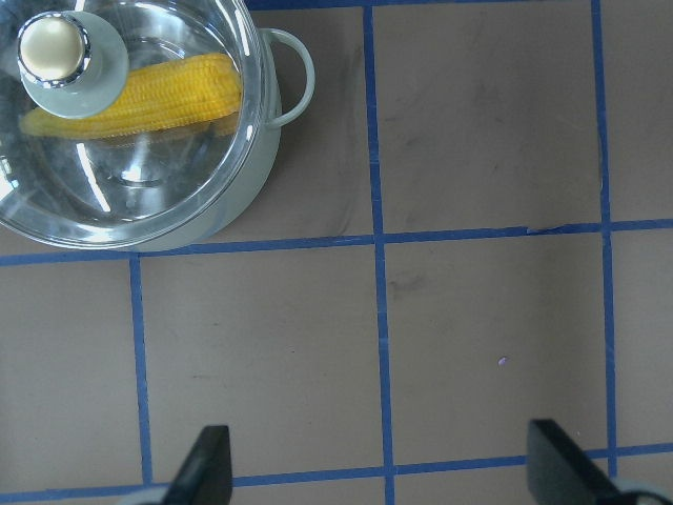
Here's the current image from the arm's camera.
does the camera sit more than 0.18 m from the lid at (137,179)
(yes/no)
Yes.
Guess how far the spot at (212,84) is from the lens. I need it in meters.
0.388
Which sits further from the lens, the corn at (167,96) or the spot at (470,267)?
spot at (470,267)
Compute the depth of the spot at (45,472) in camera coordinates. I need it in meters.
0.484
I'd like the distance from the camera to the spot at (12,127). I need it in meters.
0.386
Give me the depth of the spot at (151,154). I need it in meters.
0.409
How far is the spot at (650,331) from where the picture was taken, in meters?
0.509
